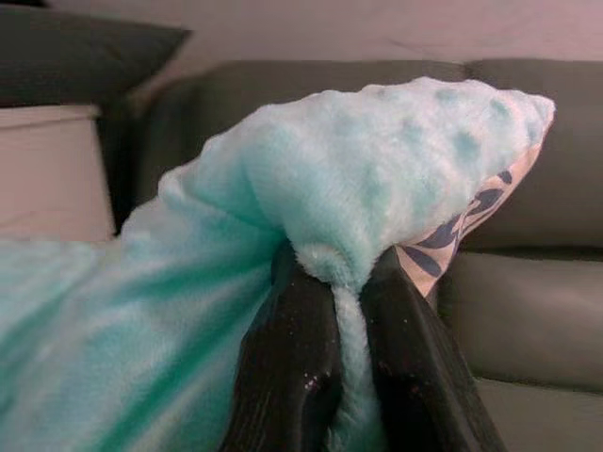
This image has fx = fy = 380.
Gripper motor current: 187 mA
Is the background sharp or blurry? Blurry
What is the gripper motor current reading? 187 mA
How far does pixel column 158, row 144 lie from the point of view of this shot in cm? 84.8 cm.
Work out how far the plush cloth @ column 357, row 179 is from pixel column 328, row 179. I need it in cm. Estimated: 0.6 cm.
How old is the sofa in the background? I can't tell the sofa's age from this photo.
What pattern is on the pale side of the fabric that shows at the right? Dark leaf shapes
